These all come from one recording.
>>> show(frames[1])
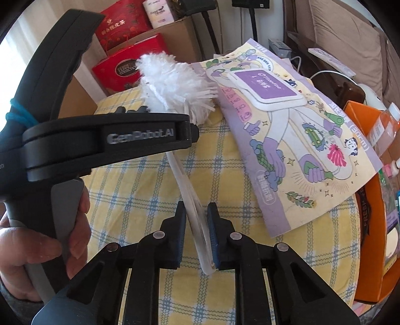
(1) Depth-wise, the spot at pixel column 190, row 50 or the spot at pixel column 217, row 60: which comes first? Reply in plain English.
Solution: The closer one is the spot at pixel column 217, row 60.
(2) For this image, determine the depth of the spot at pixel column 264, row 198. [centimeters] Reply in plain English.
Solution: Its depth is about 11.5 cm.
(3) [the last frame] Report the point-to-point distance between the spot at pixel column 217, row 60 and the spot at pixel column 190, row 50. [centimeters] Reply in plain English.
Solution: Somewhere around 37.8 cm.
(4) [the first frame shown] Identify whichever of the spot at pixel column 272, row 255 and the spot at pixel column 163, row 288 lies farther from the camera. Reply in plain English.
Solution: That would be the spot at pixel column 163, row 288.
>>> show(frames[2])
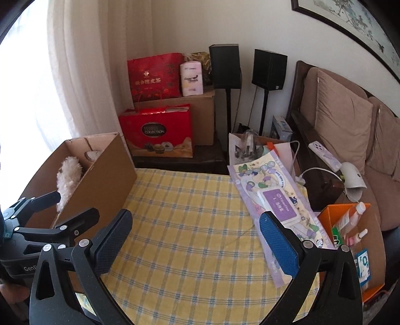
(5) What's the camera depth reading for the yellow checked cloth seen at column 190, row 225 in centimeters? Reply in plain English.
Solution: I'd estimate 29.8 cm.
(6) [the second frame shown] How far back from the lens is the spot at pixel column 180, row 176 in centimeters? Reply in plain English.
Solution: About 39.8 cm.
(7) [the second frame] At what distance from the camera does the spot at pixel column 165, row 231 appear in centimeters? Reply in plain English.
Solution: Close to 28.9 cm.
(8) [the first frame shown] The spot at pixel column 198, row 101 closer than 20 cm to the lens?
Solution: Yes.
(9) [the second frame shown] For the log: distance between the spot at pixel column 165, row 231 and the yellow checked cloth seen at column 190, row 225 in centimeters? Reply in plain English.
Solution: They're about 5.3 cm apart.
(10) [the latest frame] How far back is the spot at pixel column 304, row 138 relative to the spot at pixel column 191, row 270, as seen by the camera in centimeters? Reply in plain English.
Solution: Depth difference is 35.0 cm.
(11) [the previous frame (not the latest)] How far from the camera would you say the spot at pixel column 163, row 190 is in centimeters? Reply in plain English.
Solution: Maybe 15.0 cm.
